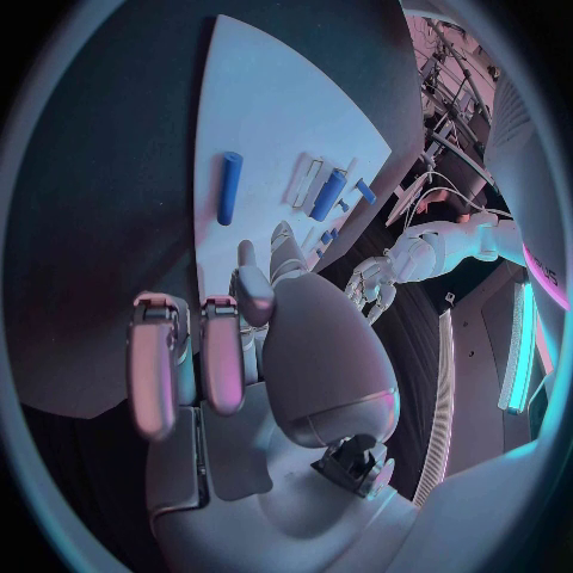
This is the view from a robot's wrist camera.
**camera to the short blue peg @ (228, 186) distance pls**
approximately 104 mm

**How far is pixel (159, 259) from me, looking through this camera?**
approximately 123 mm

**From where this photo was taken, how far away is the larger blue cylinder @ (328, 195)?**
approximately 183 mm

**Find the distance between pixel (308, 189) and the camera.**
approximately 175 mm

